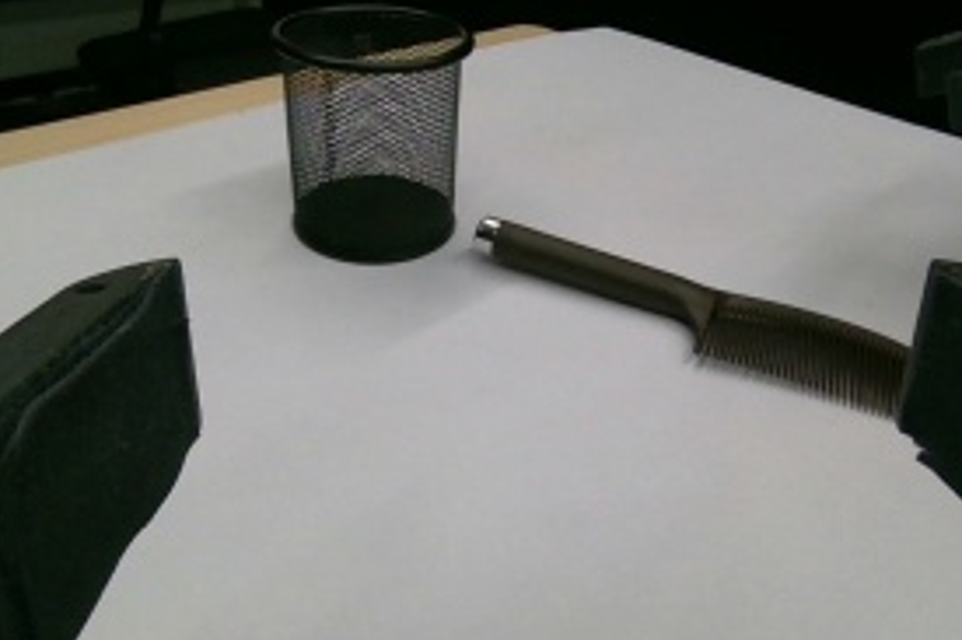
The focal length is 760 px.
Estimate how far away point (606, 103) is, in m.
0.569
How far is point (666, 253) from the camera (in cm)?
39.5
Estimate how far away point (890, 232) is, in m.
0.434
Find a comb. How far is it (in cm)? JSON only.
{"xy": [802, 351], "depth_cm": 32.5}
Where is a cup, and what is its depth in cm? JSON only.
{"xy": [372, 176], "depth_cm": 34.0}
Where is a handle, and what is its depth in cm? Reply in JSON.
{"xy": [529, 250], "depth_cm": 35.6}
